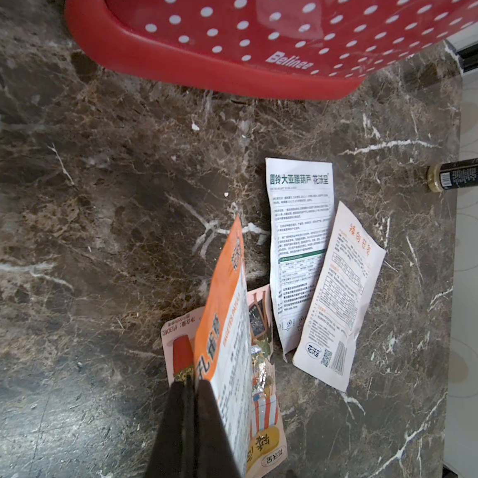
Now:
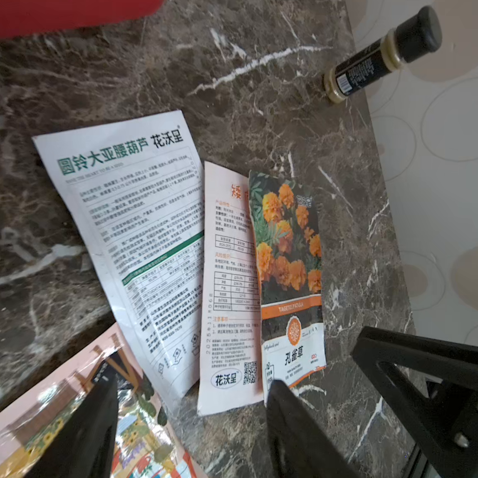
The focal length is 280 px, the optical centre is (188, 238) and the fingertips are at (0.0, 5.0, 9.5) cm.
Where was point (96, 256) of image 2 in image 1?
[272, 239]
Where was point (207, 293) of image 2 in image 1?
[318, 288]
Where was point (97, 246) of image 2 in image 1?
[274, 233]
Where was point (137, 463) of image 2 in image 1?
[252, 379]
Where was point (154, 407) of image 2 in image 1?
[270, 349]
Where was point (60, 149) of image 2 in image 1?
[271, 167]
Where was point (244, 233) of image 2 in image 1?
[349, 260]
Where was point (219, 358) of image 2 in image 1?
[313, 334]
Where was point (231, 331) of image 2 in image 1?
[325, 321]
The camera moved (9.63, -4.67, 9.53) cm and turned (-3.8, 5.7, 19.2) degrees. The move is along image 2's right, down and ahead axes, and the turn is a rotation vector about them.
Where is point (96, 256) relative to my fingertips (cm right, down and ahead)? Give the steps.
In image 1: (272, 239)
Lens distortion: small
Corrected for the turn = (272, 239) rotated by (3.8, -5.7, -19.2) degrees = (236, 198)
Disparity in x = 236 - 96 = 140 px
Pixels from centre = 236 - 188 = 48 px
Depth = (focal length * move right - pixels from centre * move ahead) / disparity = (280 * 9.63 - 48 * 9.53) / 140 = (2696.4 - 457.44) / 140 = 2238.96 / 140 = 16.0 cm
Right of the camera = (x - centre x) * depth / focal length = (96 - 188) * 16.0 / 280 = -5.3 cm
Down from the camera = (y - centre y) * depth / focal length = (256 - 238) * 16.0 / 280 = 1.0 cm
From the fingertips = (right, down, depth) - fingertips = (-5.3, 1.0, 16.0) - (0.0, 5.0, 9.5) = (-5.3, -4.0, 6.5) cm
Is that point where the fingertips would close? no
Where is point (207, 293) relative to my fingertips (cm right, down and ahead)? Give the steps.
In image 1: (318, 288)
Lens distortion: small
Corrected for the turn = (318, 288) rotated by (3.8, -5.7, -19.2) degrees = (291, 229)
Disparity in x = 291 - 207 = 84 px
Pixels from centre = 291 - 188 = 103 px
Depth = (focal length * move right - pixels from centre * move ahead) / disparity = (280 * 9.63 - 103 * 9.53) / 84 = (2696.4 - 981.59) / 84 = 1714.81 / 84 = 20.4 cm
Right of the camera ≈ 1.4 cm
Down from the camera ≈ 3.7 cm
From the fingertips = (right, down, depth) - fingertips = (1.4, 3.7, 20.4) - (0.0, 5.0, 9.5) = (1.4, -1.3, 10.9) cm
Is that point where the fingertips would close? no
